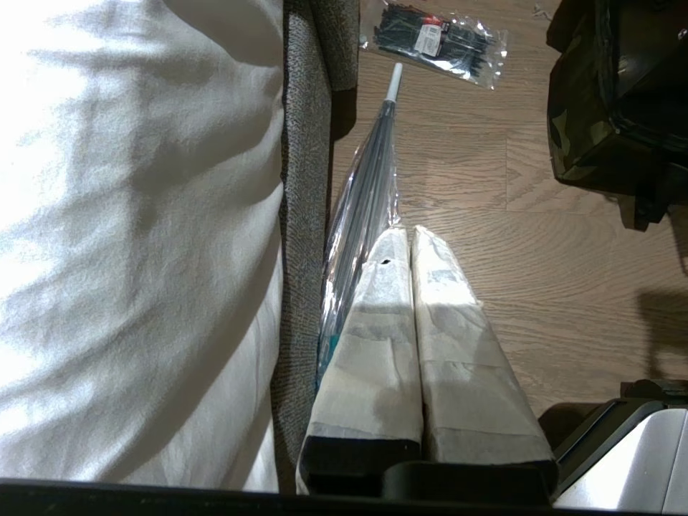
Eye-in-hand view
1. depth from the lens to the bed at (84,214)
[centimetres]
15.6 centimetres
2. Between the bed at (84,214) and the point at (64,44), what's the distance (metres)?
0.055 metres
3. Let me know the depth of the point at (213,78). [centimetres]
23.2 centimetres
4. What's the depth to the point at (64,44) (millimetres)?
154 millimetres
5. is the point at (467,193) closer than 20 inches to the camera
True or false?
false
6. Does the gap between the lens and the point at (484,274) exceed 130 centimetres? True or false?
false
